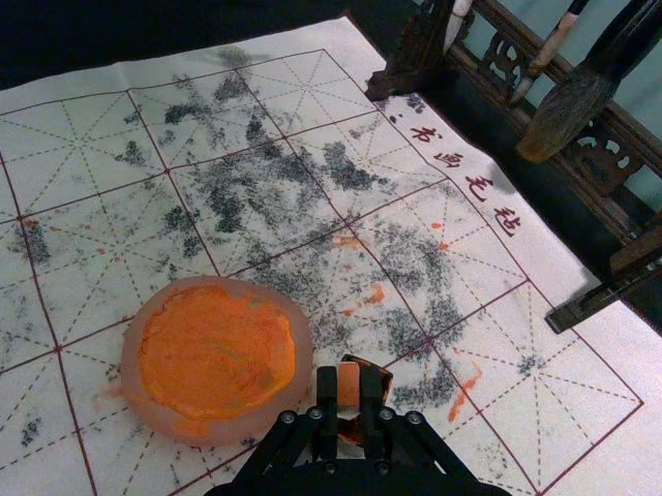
[request] The spot at x=357, y=55 vs the round dish located at x=216, y=355, which is nearer the lens?
[reply] the round dish located at x=216, y=355
[request] How do the orange-ended block located at x=350, y=384 and the spot at x=274, y=374 compare, which is closer to the camera?
[reply] the orange-ended block located at x=350, y=384
[request] How far into the scene is the spot at x=114, y=470, counting from the camera?
[reply] approximately 20.0 centimetres
[request] The round dish located at x=216, y=355 from the orange-ended block located at x=350, y=384, distance?
[reply] approximately 9.2 centimetres
